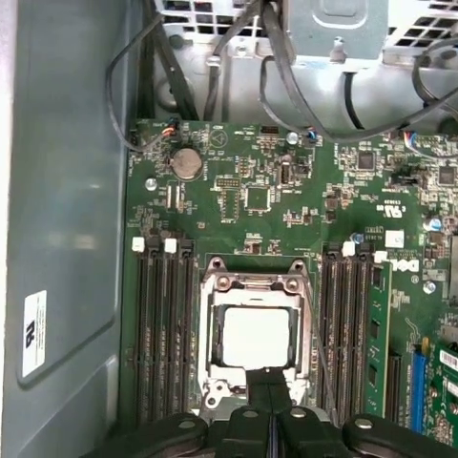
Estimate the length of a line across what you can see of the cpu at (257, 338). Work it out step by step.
True span ≈ 4.5 cm
Edge pixels: (221, 337), (289, 339)
Span in pixels = √((289 - 221)² + (339 - 337)²) = 68 px
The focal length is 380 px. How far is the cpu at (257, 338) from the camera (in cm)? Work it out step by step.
Depth = focal length × true span / span in pixels = 380 × 4.5 / 68 = 25.1 cm
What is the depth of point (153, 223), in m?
0.256
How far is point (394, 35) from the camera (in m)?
0.253
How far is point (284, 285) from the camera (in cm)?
25.3
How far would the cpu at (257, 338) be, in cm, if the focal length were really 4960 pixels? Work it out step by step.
Depth = focal length × true span / span in pixels = 4960 × 4.5 / 68 = 328.2 cm
